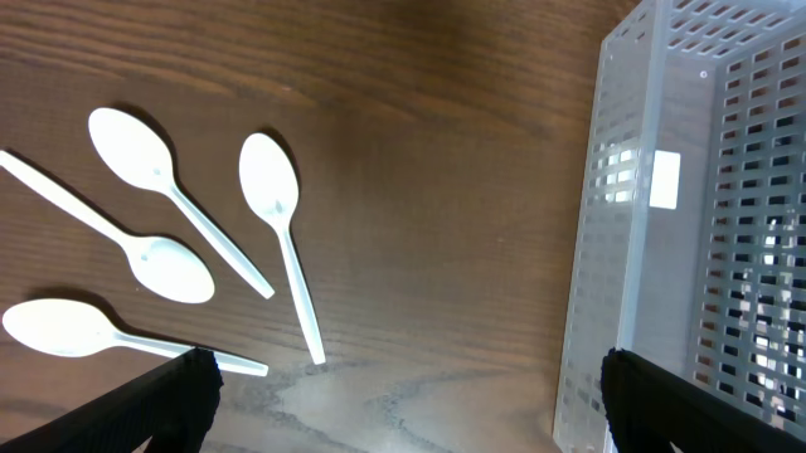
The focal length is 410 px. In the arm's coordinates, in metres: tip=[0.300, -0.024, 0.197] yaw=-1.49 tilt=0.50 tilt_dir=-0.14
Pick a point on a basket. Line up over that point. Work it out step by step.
Basket: at (686, 296)
Spot straight below the gripper: (370, 282)
Offset right in the image: about 0.254 m
Offset up in the image: about -0.012 m
Image right, in the arm's axes = (cos(yaw), sin(yaw)) = (cos(-1.49), sin(-1.49)) = (0.081, -0.997)
Image up, in the arm's axes = (-sin(yaw), cos(yaw)) = (0.997, 0.081)
Move = offset right * image right + offset up * image up = 0.254 * (0.081, -0.997) + (-0.012) * (0.997, 0.081) = (0.009, -0.254) m
New position = tip + move = (0.300, -0.024) + (0.009, -0.254) = (0.309, -0.278) m
Distance to move = sqrt(0.009^2 + (-0.254)^2) = 0.254 m
Lined up before moving (within 0.02 m)? 0.254 >= 0.02, so no
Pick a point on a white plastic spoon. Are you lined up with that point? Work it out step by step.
White plastic spoon: at (132, 150)
Spot straight below the gripper: (370, 282)
Offset right in the image: about -0.166 m
Offset up in the image: about 0.092 m
Image right, in the arm's axes = (cos(yaw), sin(yaw)) = (cos(-1.49), sin(-1.49)) = (0.081, -0.997)
Image up, in the arm's axes = (-sin(yaw), cos(yaw)) = (0.997, 0.081)
Move = offset right * image right + offset up * image up = -0.166 * (0.081, -0.997) + 0.092 * (0.997, 0.081) = (0.078, 0.173) m
New position = tip + move = (0.300, -0.024) + (0.078, 0.173) = (0.378, 0.149) m
Distance to move = sqrt(0.078^2 + 0.173^2) = 0.190 m
Lined up (within 0.02 m)? 0.190 >= 0.02, so no
